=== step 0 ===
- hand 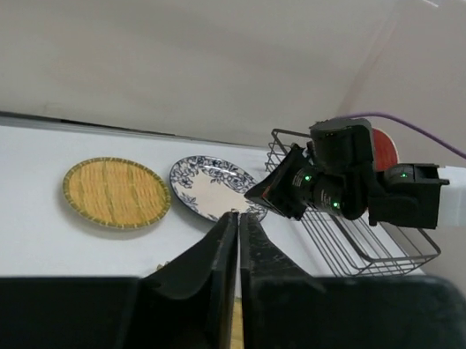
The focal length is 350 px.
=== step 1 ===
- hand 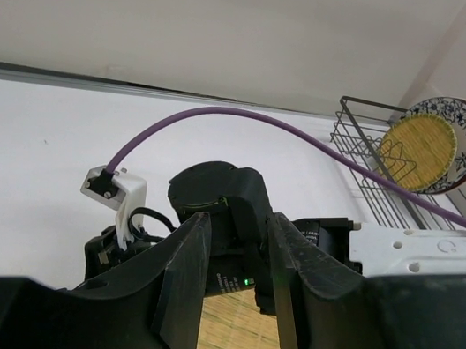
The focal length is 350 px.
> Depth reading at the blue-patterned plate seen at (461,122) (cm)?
66.9
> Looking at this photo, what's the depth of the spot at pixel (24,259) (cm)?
41.1
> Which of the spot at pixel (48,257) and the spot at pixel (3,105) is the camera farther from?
spot at pixel (3,105)
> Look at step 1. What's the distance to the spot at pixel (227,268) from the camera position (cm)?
28.8
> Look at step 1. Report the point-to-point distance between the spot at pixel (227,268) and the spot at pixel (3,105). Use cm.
49.3
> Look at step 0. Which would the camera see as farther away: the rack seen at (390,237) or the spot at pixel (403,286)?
rack seen at (390,237)
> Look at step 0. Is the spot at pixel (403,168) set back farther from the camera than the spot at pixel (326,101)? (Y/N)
N
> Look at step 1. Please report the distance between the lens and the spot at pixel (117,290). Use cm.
6.8
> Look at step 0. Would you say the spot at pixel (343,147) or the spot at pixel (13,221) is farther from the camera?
spot at pixel (13,221)
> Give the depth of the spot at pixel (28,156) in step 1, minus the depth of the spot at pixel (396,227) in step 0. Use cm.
-39.3
